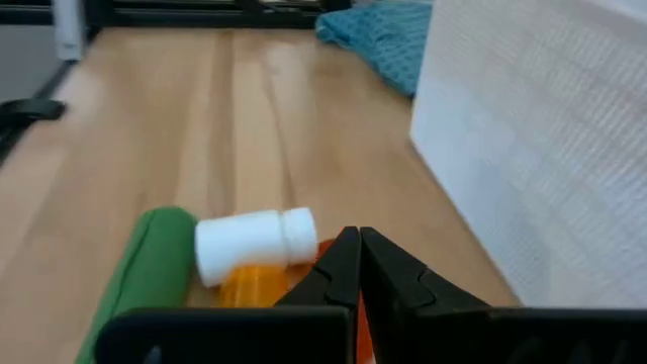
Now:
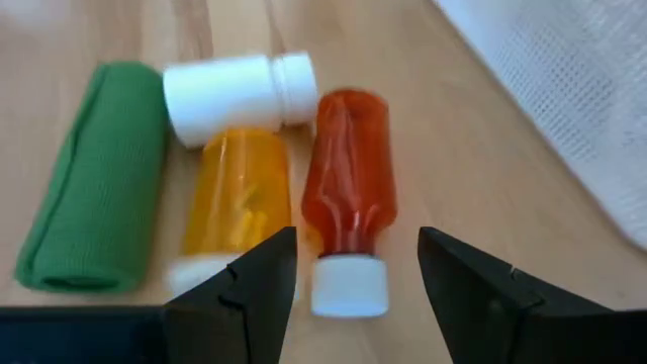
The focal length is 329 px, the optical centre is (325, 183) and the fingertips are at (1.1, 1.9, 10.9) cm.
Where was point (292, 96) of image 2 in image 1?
[297, 243]
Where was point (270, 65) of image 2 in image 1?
[280, 218]
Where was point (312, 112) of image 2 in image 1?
[312, 255]
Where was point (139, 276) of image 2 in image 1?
out of view
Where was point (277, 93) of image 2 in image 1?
[285, 240]
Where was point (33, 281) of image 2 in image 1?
out of view
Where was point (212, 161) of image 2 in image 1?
[229, 294]
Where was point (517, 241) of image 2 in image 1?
out of view
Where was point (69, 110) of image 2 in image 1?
[116, 249]
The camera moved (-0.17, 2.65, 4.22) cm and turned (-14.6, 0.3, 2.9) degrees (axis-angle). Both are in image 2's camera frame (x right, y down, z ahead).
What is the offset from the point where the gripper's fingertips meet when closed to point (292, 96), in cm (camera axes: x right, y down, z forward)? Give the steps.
Same point in image 1: (297, 243)
Lens distortion: small
Without the rotation = (297, 243) rotated by (14.6, -0.3, -2.9) degrees = (297, 160)
Parallax in y = 160 - 96 = 64 px
Pixels from centre = 160 - 183 = -23 px
Depth = (focal length × move down - pixels from centre × move ahead) / parallax = (329 × 2.65 - (-23) × 4.22) / 64 = (871.85 - (-97.06)) / 64 = 968.91 / 64 = 15.1 cm
Right of the camera = (x - centre x) × depth / focal length = (292 - 325) × 15.1 / 329 = -1.5 cm
Down from the camera = (y - centre y) × depth / focal length = (96 - 183) × 15.1 / 329 = -4.0 cm
Offset = (right, down, depth) - fingertips = (-1.5, -4.0, 15.1) - (1.1, 1.9, 10.9) = (-2.6, -5.9, 4.2) cm
Between the fingers? no
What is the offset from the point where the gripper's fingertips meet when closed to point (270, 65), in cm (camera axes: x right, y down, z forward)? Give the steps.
Same point in image 1: (280, 218)
Lens distortion: small
Without the rotation = (280, 218) rotated by (14.6, -0.3, -2.9) degrees = (278, 136)
Parallax in y = 136 - 65 = 71 px
Pixels from centre = 136 - 183 = -47 px
Depth = (focal length × move down - pixels from centre × move ahead) / parallax = (329 × 2.65 - (-47) × 4.22) / 71 = (871.85 - (-198.34)) / 71 = 1070.19 / 71 = 15.1 cm
Right of the camera = (x - centre x) × depth / focal length = (270 - 325) × 15.1 / 329 = -2.5 cm
Down from the camera = (y - centre y) × depth / focal length = (65 - 183) × 15.1 / 329 = -5.4 cm
Offset = (right, down, depth) - fingertips = (-2.5, -5.4, 15.1) - (1.1, 1.9, 10.9) = (-3.6, -7.3, 4.2) cm
Between the fingers? no
